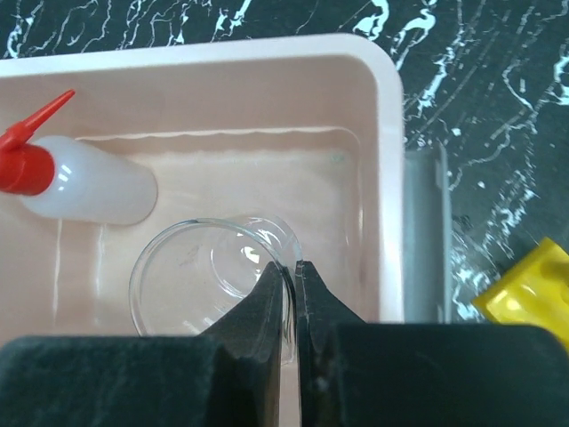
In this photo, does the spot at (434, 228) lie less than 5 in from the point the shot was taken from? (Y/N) N
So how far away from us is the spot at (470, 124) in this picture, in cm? about 31.7 cm
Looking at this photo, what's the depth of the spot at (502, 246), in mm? about 305 mm
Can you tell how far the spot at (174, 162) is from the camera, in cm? about 36.2 cm
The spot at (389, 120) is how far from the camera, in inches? about 7.2 in
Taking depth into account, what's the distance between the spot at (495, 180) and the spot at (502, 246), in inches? about 2.2 in
